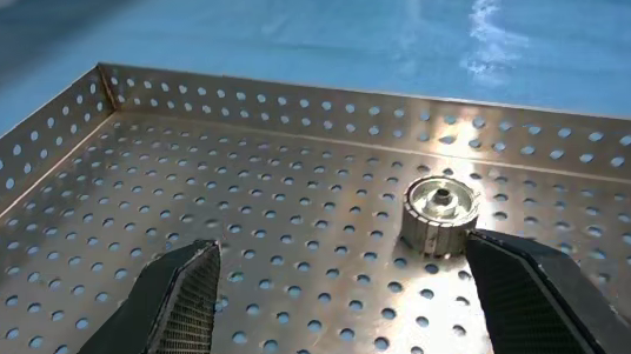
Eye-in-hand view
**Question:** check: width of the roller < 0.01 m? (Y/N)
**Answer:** N

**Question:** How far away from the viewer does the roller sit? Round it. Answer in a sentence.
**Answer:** The roller is at a depth of 0.21 m.

